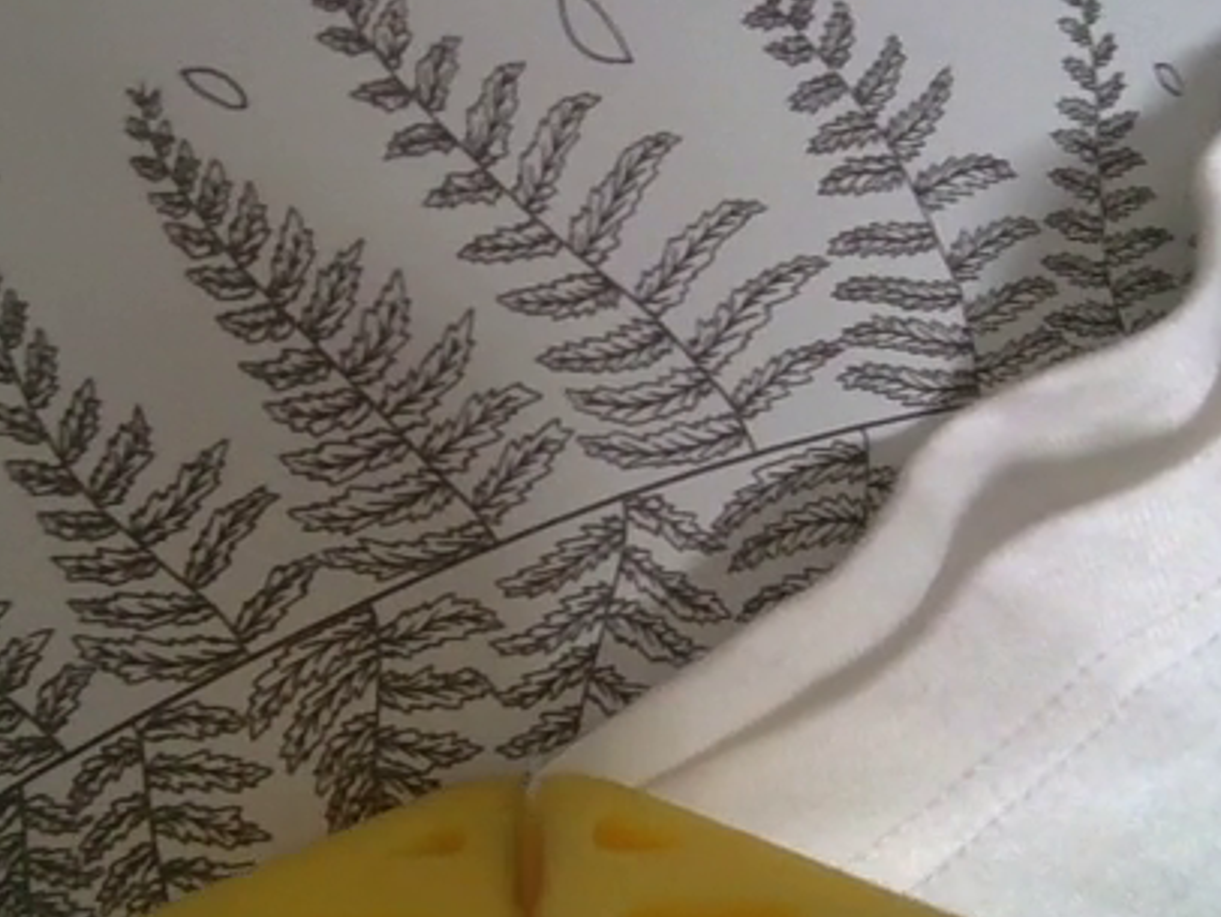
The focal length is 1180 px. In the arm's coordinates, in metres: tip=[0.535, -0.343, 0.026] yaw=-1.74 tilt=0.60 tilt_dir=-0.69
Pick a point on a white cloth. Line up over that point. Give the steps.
White cloth: at (1117, 699)
Going straight down, the gripper lands at: (520, 822)
Gap right in the picture ≈ 0.062 m
Gap up in the picture ≈ 0.006 m
Picture right, in the arm's axes = (cos(yaw), sin(yaw)) = (cos(-1.74), sin(-1.74)) = (-0.168, -0.986)
Picture up, in the arm's axes = (-sin(yaw), cos(yaw)) = (0.986, -0.168)
Move = gap right × picture right + gap up × picture up = 0.062 × (-0.168, -0.986) + 0.006 × (0.986, -0.168) = (-0.004, -0.062) m
Goal = tip + move = (0.535, -0.343) + (-0.004, -0.062) = (0.531, -0.405) m
Distance to move = √((-0.004)² + (-0.062)²) = 0.062 m
Lined up already (within 0.02 m)? 0.062 ≥ 0.02, so no
